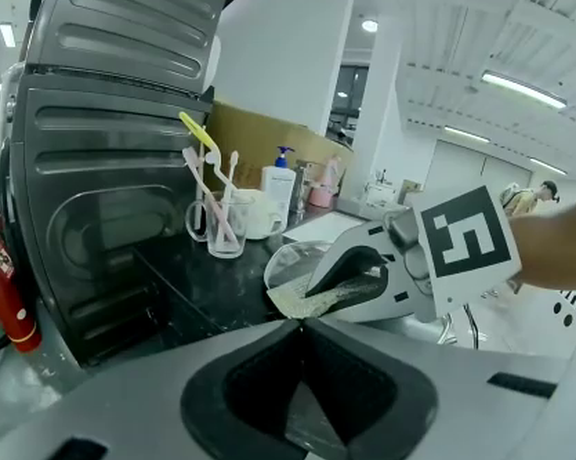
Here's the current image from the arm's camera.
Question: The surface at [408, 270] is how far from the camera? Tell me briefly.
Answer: Around 16 cm.

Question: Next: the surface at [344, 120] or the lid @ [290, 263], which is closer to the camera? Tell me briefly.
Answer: Closer: the lid @ [290, 263]

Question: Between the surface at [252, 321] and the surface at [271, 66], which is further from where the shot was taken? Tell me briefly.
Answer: My answer is the surface at [271, 66].

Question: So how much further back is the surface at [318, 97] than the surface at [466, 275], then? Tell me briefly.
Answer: Something like 105 cm.

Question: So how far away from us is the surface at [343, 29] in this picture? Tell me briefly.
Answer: Somewhere near 98 cm.

